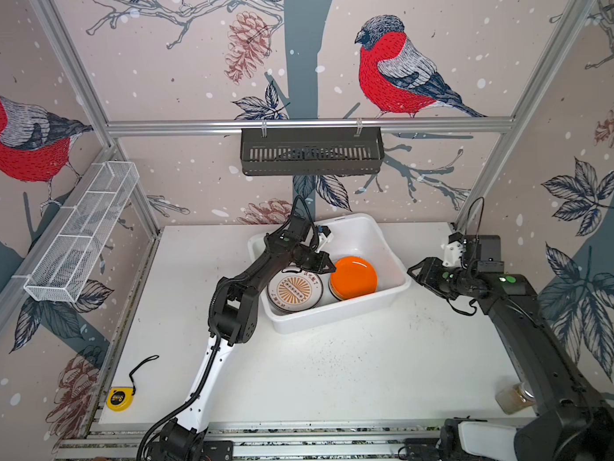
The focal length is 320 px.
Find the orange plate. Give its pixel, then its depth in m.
(352, 276), 1.026 m
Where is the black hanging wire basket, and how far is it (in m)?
(272, 153), 0.955 m
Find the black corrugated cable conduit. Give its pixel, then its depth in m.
(179, 410), 0.660 m
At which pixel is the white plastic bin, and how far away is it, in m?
(362, 235), 1.119 m
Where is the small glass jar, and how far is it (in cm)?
(518, 396), 75.8 cm
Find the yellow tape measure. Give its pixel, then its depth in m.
(118, 398), 0.821 m
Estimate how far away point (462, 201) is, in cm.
119.3
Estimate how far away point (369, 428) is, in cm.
81.1
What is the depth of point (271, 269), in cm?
75.4
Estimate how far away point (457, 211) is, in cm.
122.2
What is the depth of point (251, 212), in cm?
122.8
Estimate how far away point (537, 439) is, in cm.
42.2
